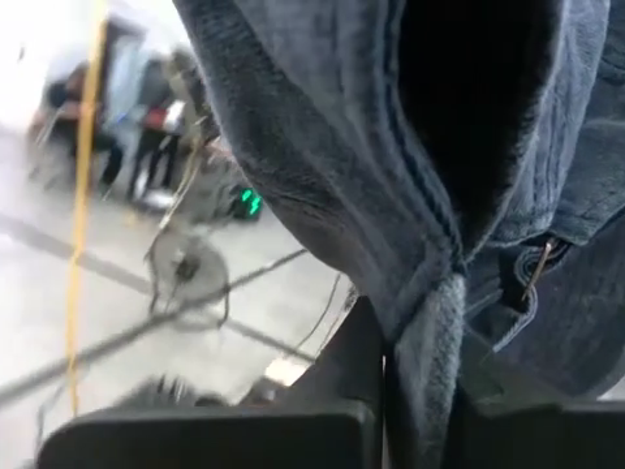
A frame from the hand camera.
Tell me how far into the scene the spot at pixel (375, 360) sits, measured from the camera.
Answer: 7.1 cm
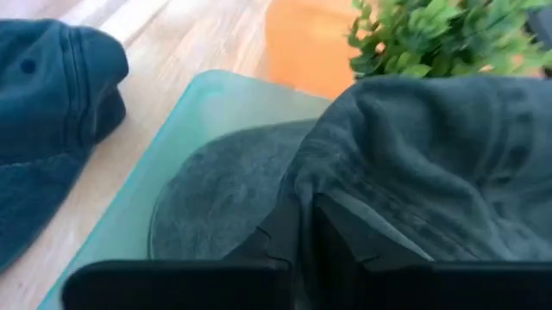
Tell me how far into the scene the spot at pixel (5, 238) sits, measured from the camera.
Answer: 17.2 cm
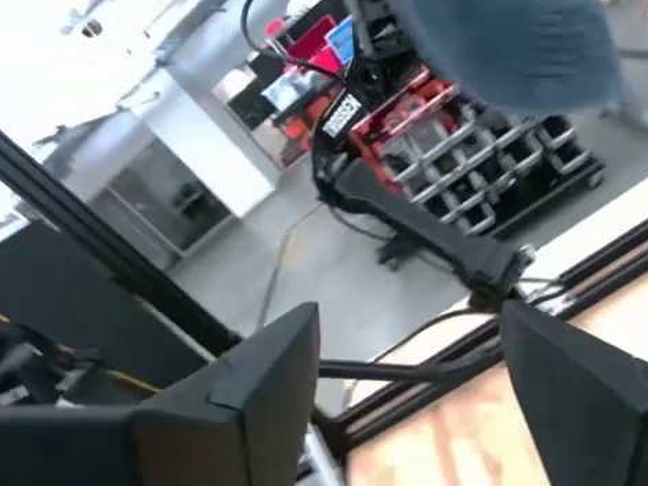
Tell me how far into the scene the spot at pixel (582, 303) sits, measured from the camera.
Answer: 61.8 cm
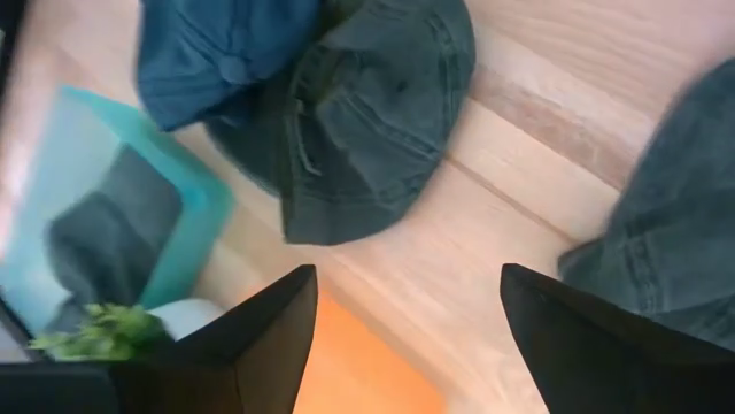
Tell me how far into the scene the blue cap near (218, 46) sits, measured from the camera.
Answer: 23.2 cm
